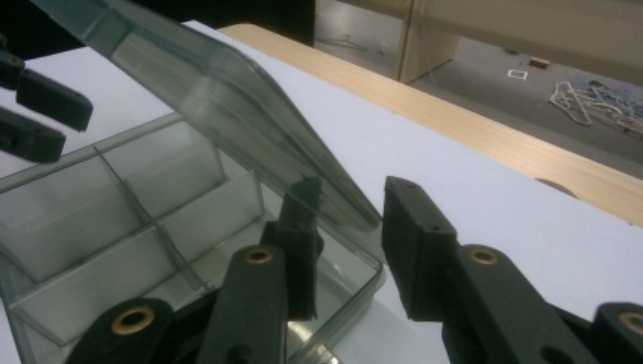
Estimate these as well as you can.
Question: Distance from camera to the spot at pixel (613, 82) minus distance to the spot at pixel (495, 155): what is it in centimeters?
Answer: ~146.3 cm

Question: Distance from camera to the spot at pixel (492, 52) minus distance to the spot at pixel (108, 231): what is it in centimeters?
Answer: ~193.4 cm

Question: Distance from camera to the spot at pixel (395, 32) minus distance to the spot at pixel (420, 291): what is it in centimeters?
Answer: ~225.1 cm

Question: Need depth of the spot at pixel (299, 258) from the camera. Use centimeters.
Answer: ~7.3 cm

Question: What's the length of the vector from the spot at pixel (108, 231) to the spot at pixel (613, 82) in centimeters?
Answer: ~240.0 cm

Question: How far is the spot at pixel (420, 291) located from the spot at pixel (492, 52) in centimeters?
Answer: ~249.0 cm

